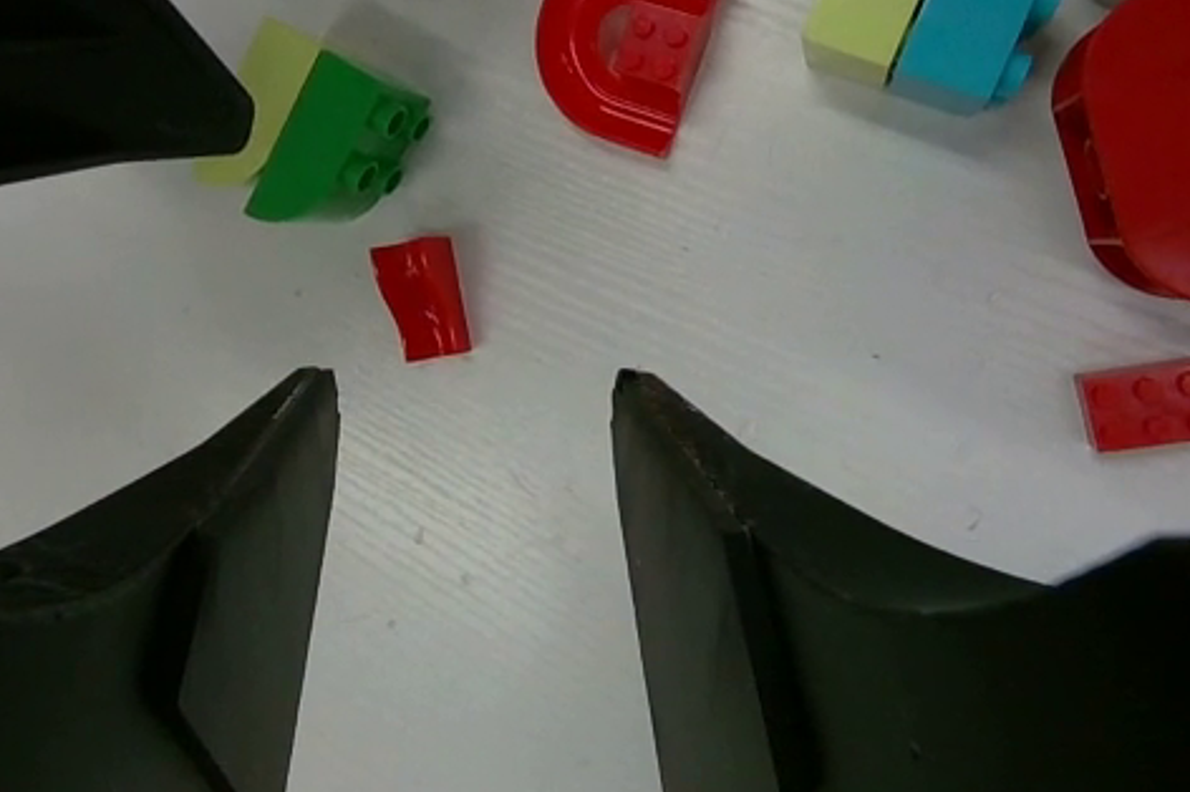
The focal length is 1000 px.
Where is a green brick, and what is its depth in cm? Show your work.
Position in the image: (336, 162)
Edges: (312, 215), (380, 80)
Apparent size = √((380 − 312)² + (215 − 80)²) = 151 px
Actual size ≈ 3.8 cm
Distance = focal length × actual size / apparent size = 1000 × 3.8 / 151 = 25.2 cm
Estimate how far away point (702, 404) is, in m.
0.25
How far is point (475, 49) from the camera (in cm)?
26.6
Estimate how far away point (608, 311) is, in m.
0.25
